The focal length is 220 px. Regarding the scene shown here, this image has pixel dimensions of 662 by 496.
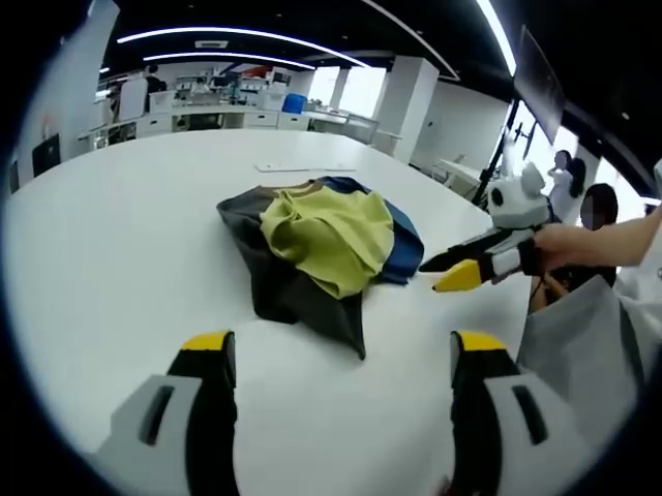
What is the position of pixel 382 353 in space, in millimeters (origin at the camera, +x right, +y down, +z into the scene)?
(39, 103, 180)

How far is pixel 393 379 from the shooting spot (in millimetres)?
160

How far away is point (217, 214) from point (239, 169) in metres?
0.198

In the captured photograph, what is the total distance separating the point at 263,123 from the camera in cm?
202.9

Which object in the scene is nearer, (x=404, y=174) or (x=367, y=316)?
(x=367, y=316)

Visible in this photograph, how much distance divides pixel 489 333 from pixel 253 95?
671.2 cm

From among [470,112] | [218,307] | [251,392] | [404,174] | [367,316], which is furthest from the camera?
[470,112]

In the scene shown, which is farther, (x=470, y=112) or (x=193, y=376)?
(x=470, y=112)

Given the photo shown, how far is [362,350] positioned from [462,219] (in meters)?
0.527

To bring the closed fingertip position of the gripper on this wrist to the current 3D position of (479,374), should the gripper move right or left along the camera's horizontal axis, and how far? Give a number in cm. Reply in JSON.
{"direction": "right", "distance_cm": 5.8}

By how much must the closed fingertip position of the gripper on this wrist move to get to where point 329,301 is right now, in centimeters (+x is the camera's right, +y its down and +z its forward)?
(-0.7, 0.5, 7.5)

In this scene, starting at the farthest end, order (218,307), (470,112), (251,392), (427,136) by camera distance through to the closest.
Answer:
1. (427,136)
2. (470,112)
3. (218,307)
4. (251,392)

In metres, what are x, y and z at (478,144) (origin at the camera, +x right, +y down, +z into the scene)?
(3.107, -2.208, 3.816)

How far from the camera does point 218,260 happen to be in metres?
0.219

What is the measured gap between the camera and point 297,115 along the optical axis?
86.80 inches

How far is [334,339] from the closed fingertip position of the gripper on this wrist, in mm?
70

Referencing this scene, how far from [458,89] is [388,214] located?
224.79 inches

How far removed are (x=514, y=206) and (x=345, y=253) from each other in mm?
208

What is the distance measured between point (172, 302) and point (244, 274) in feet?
0.283

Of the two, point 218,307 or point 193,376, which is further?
point 218,307

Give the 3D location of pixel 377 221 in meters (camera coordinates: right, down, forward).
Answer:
(0.053, -0.030, 0.307)

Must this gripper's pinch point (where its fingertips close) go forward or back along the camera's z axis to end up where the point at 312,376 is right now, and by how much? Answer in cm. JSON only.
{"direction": "forward", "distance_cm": 2.5}

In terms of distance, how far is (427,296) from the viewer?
0.261 meters

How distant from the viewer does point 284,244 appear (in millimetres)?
223

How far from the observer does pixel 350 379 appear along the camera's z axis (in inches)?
6.05

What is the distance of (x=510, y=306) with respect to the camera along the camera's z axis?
281 mm

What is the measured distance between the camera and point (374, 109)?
5065mm
